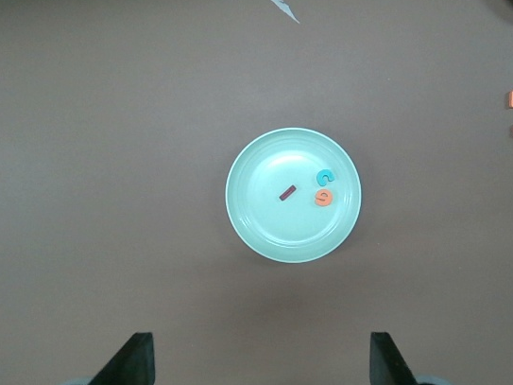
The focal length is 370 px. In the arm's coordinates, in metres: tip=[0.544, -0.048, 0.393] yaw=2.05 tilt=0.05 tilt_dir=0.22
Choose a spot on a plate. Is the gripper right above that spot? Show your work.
Plate: at (280, 220)
Spot straight below the gripper: (282, 208)
Offset right in the picture ≈ -0.004 m
Offset up in the picture ≈ -0.018 m
Picture right, in the arm's axes = (cos(yaw), sin(yaw)) = (cos(2.05), sin(2.05)) = (-0.461, 0.887)
Picture up, in the arm's axes = (-sin(yaw), cos(yaw)) = (-0.887, -0.461)
Move = offset right * picture right + offset up * picture up = -0.004 * (-0.461, 0.887) + (-0.018) * (-0.887, -0.461) = (0.018, 0.005) m
Target = tip + move = (0.544, -0.048) + (0.018, 0.005) = (0.562, -0.043) m
Length of the move = sqrt(0.018^2 + 0.005^2) = 0.019 m
Lined up (within 0.02 m)? 0.019 < 0.02, so yes
